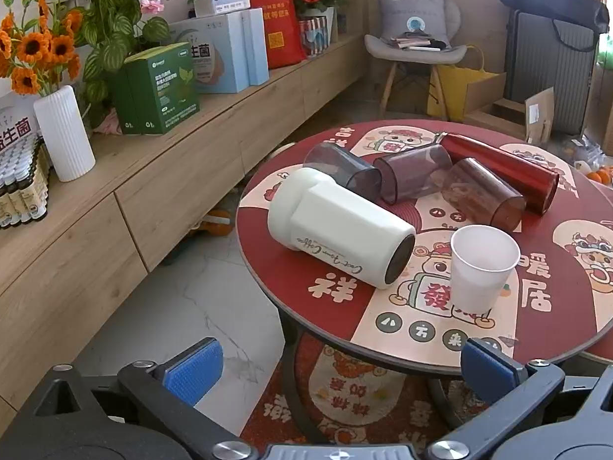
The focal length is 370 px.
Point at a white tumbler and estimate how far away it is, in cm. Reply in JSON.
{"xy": [341, 228], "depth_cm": 34.2}
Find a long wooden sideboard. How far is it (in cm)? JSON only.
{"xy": [98, 195], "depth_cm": 58.3}
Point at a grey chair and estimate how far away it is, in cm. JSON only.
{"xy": [386, 49], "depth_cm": 143.7}
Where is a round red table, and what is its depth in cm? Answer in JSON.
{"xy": [584, 314], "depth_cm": 32.6}
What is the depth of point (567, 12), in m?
1.201
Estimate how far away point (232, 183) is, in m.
1.013
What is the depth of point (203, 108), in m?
0.864
